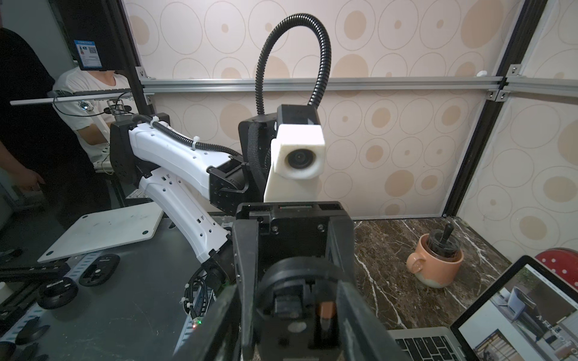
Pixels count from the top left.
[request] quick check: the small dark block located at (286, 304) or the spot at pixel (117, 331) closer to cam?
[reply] The small dark block located at (286, 304).
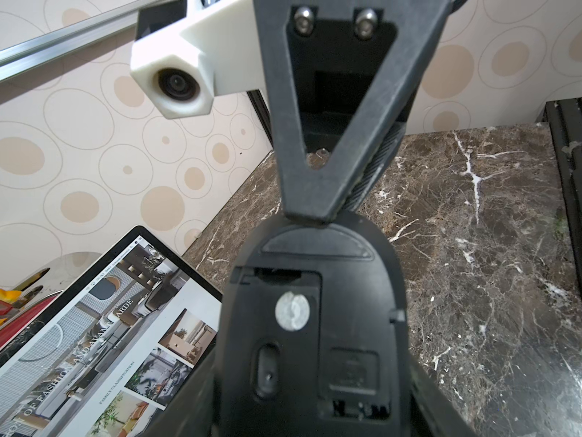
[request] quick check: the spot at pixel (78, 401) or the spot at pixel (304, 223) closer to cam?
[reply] The spot at pixel (304, 223).
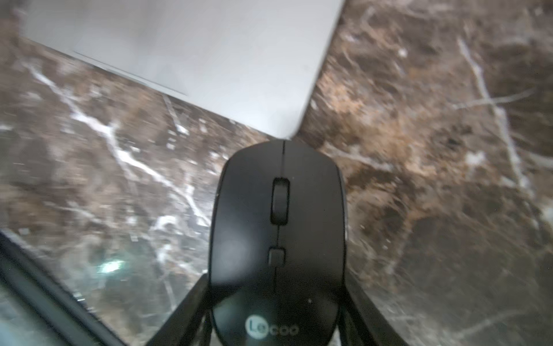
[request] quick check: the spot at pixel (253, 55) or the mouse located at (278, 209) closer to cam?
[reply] The mouse located at (278, 209).
